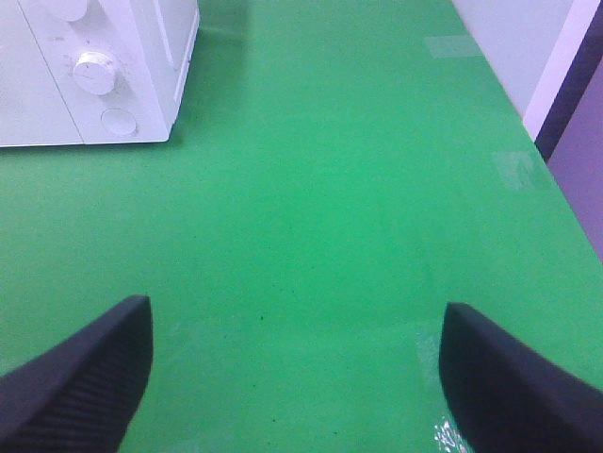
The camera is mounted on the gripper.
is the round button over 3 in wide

no

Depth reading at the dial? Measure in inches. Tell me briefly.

Estimated at 17.1 in.

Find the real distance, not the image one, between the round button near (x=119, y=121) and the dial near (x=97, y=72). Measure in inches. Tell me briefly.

Estimated: 2.7 in.

